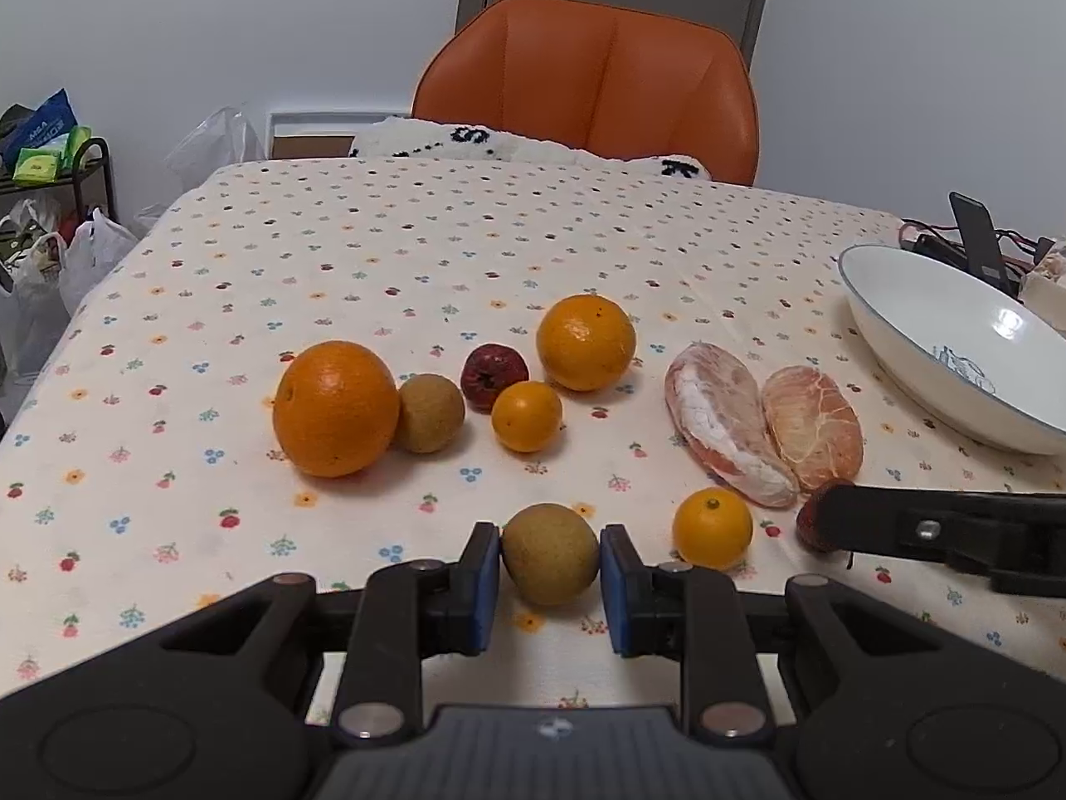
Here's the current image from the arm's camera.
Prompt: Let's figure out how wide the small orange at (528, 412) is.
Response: Roughly 0.024 m.

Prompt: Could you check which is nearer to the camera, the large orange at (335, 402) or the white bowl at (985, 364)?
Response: The large orange.

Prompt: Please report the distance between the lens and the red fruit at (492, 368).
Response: Roughly 0.221 m.

